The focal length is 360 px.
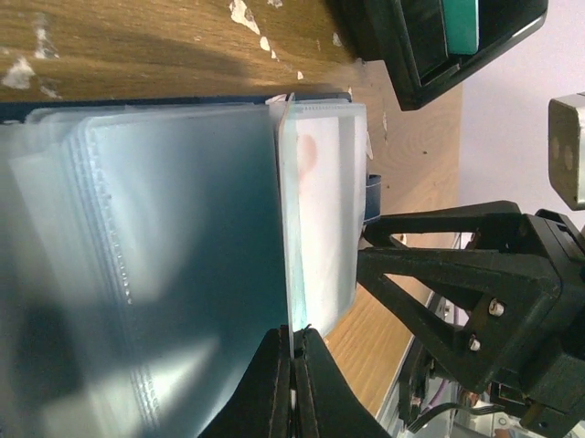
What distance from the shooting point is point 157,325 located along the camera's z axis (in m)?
0.073

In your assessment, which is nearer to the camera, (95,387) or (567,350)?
(95,387)

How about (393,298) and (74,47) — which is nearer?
(74,47)

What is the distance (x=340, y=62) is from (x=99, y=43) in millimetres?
118

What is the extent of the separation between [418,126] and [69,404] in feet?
1.015

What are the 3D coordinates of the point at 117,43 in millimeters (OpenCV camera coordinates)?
(-36, -37, 73)

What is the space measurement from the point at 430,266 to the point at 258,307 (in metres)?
0.084

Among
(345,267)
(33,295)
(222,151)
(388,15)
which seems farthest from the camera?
(345,267)

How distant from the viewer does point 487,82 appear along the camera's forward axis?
54.1 cm

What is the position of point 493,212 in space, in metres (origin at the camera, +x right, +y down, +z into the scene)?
(0.106, -0.006, 0.187)

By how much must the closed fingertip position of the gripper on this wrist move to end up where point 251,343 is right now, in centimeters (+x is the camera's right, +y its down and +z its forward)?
(-1.2, 0.1, 0.8)

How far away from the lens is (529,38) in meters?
0.500

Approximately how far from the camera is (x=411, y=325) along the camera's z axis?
0.552 feet

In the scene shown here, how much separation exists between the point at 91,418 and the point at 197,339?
26 mm

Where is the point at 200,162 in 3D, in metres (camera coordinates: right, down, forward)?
(-0.020, -0.014, 0.081)

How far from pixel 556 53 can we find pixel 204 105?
0.595 meters

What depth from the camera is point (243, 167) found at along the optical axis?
3.70 inches

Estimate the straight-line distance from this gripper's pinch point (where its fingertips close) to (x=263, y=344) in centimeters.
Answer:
1.7

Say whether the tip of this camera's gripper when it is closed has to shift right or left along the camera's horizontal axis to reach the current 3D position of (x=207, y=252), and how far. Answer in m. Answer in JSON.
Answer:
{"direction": "left", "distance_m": 0.021}

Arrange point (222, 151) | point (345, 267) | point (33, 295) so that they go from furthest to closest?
point (345, 267), point (222, 151), point (33, 295)

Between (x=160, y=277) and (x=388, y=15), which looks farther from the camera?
(x=388, y=15)

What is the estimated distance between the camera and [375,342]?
0.836ft

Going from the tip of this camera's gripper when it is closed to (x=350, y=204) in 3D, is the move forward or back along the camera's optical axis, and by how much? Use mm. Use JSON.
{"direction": "forward", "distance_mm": 51}

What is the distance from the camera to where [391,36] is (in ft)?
0.439

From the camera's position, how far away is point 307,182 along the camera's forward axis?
12.1 cm

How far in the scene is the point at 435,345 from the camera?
163 millimetres

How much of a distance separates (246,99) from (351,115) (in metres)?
0.043
